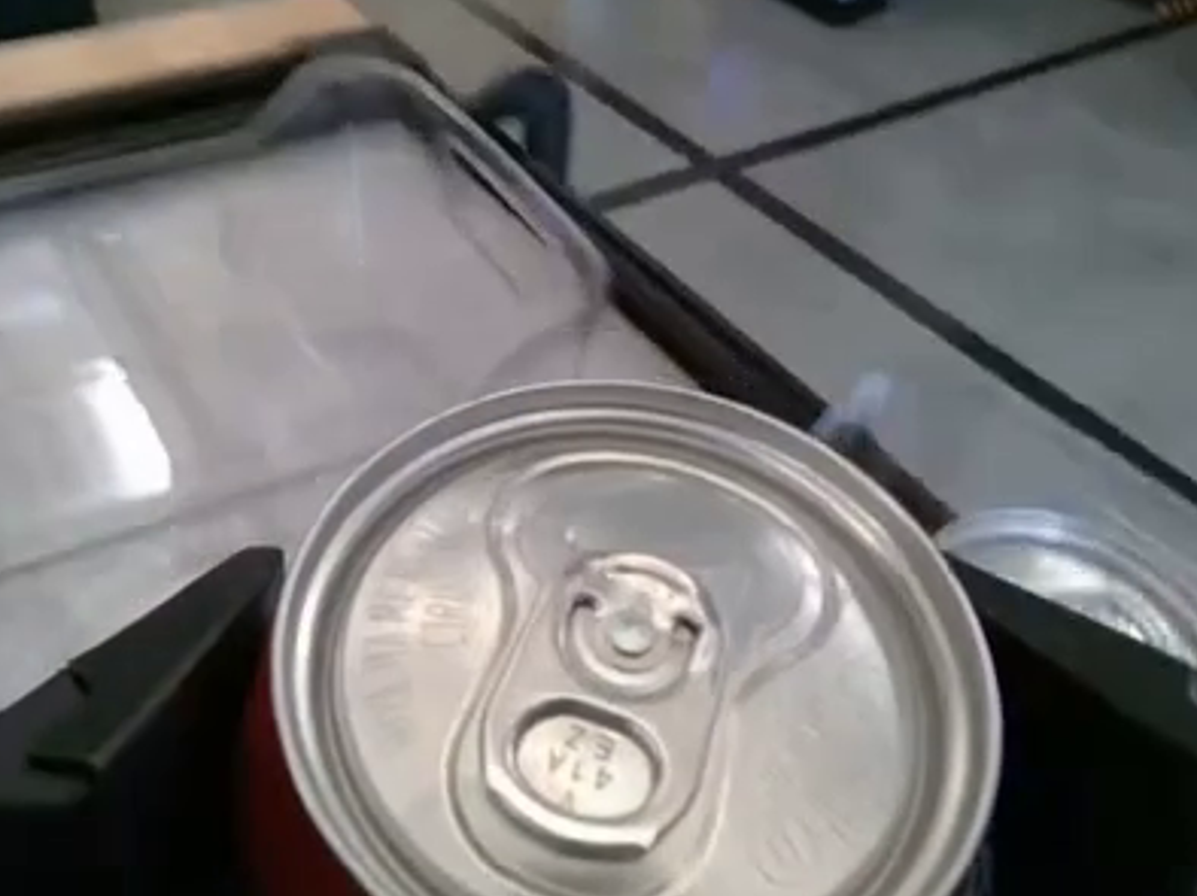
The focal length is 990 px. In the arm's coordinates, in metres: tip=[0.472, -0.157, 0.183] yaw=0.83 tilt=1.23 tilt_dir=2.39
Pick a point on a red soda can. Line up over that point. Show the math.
Red soda can: at (621, 690)
Where the gripper would land: (604, 605)
Offset right in the picture ≈ -0.002 m
Offset up in the picture ≈ -0.023 m
Picture right, in the arm's axes = (cos(yaw), sin(yaw)) = (cos(0.83), sin(0.83)) = (0.675, 0.738)
Picture up, in the arm's axes = (-sin(yaw), cos(yaw)) = (-0.738, 0.675)
Move = offset right × picture right + offset up × picture up = -0.002 × (0.675, 0.738) + (-0.023) × (-0.738, 0.675) = (0.016, -0.017) m
Target = tip + move = (0.472, -0.157) + (0.016, -0.017) = (0.488, -0.174) m
Length of the move = √(0.016² + (-0.017)²) = 0.023 m
Lined up already (within 0.02 m)? 0.023 ≥ 0.02, so no
